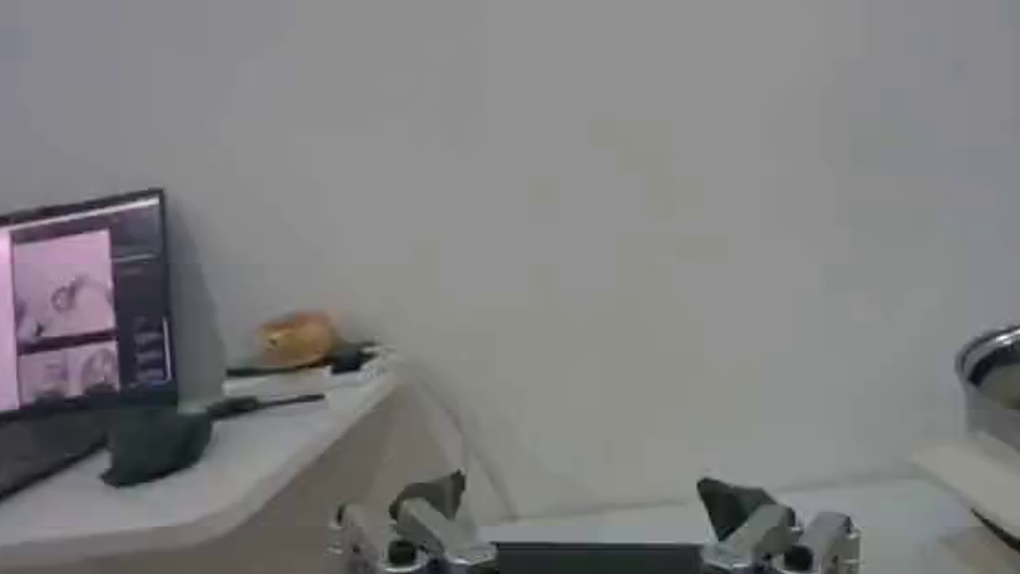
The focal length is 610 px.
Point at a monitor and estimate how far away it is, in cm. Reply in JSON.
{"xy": [72, 308], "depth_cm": 69.1}
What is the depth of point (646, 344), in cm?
66.5
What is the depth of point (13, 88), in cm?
69.7
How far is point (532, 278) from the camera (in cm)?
66.6
